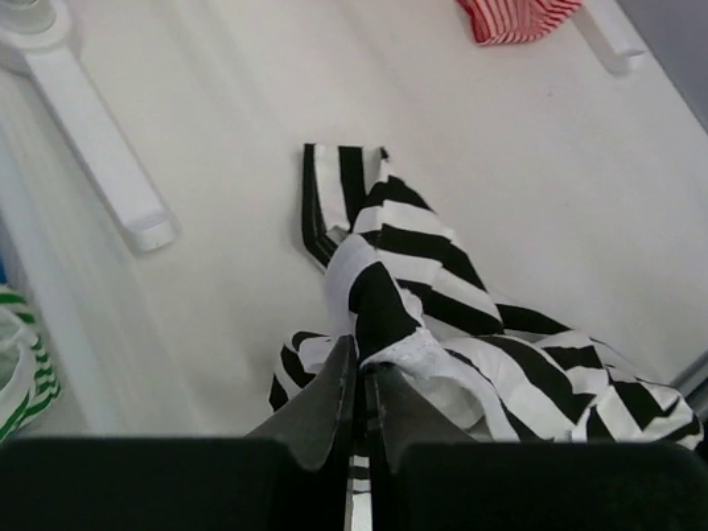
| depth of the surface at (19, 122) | 363 millimetres |
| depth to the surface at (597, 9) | 563 millimetres |
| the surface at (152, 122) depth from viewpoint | 391 millimetres |
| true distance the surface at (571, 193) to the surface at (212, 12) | 358 millimetres |
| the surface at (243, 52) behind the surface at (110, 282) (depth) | 89 millimetres |
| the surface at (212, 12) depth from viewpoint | 438 millimetres |
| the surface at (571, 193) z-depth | 486 millimetres |
